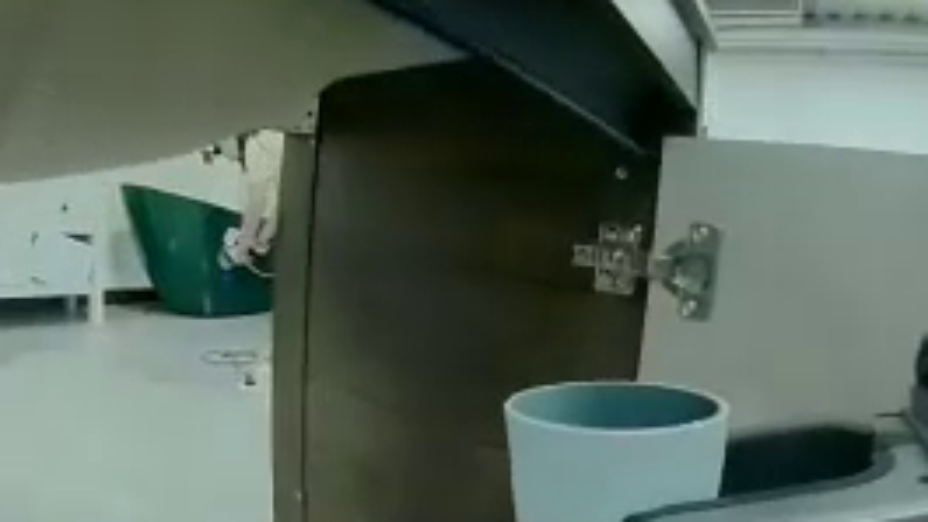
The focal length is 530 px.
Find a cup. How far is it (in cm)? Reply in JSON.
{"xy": [600, 453], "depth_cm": 16.0}
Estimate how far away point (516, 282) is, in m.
0.433
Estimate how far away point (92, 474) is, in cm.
99.7
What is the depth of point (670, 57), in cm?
28.4
